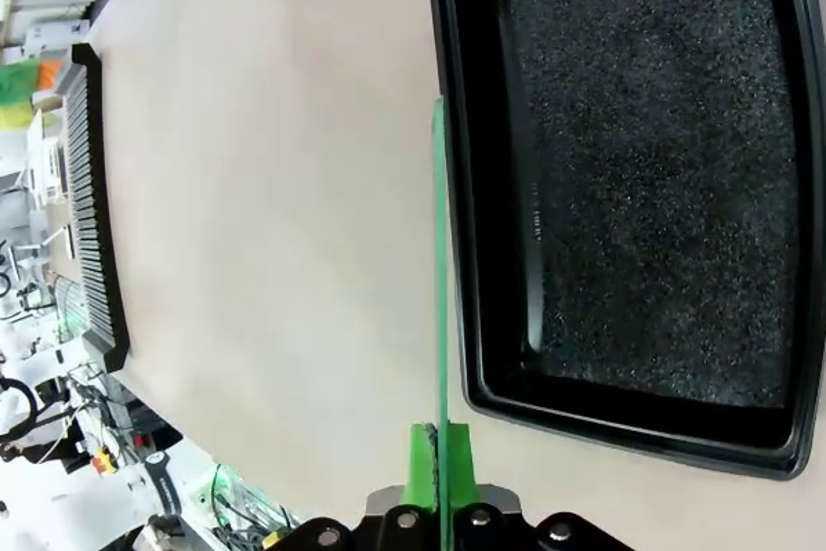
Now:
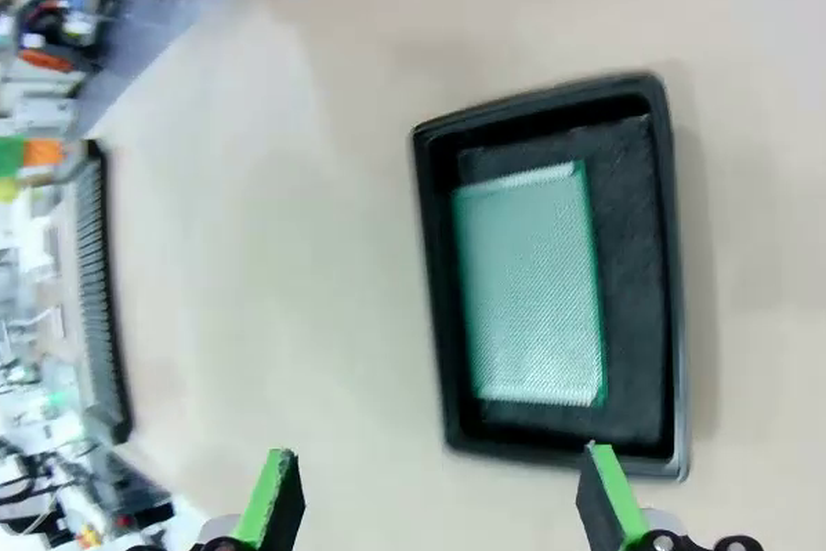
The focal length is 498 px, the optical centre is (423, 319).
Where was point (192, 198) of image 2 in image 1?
[177, 92]
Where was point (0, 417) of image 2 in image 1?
[13, 346]
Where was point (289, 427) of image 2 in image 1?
[282, 357]
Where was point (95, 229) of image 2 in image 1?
[84, 141]
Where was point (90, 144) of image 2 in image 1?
[76, 48]
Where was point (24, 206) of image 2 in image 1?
[36, 129]
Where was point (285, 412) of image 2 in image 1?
[277, 339]
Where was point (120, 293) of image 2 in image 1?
[111, 210]
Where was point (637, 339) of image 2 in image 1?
[754, 270]
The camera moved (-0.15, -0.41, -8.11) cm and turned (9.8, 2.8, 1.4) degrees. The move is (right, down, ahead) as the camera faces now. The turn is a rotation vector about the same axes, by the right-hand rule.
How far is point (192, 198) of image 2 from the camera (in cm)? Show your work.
Match in image 1: (177, 92)
Lens distortion: too large to triangulate
Depth by eye ≈ 48.3 cm
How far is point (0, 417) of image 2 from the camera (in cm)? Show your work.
Match in image 1: (13, 346)
Lens distortion: too large to triangulate
Depth by eye ≈ 195.4 cm
